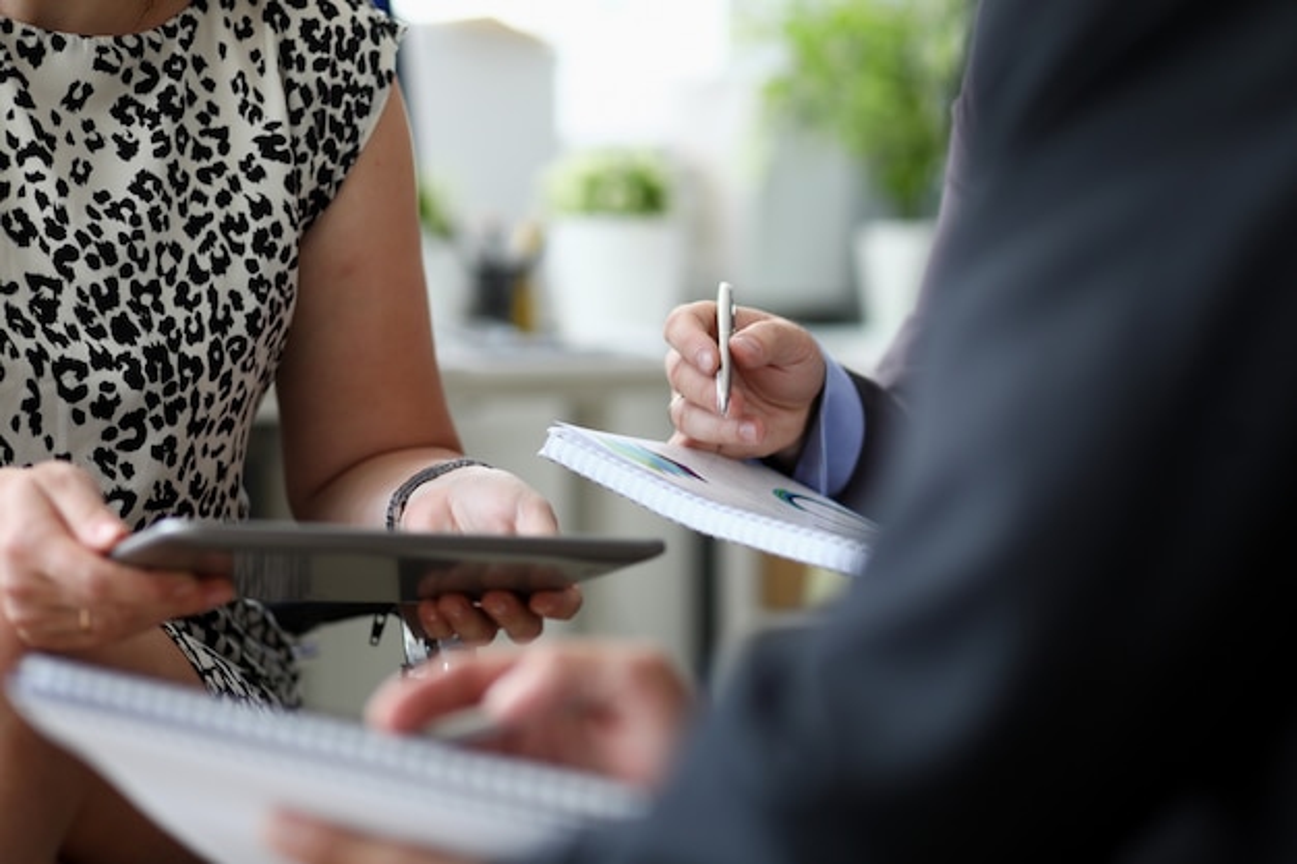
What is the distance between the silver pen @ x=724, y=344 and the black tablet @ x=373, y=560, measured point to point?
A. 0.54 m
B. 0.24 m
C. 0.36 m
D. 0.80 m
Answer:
C.
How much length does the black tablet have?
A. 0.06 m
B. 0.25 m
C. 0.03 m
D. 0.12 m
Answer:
B.
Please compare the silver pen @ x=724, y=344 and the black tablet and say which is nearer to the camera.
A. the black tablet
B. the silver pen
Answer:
A.
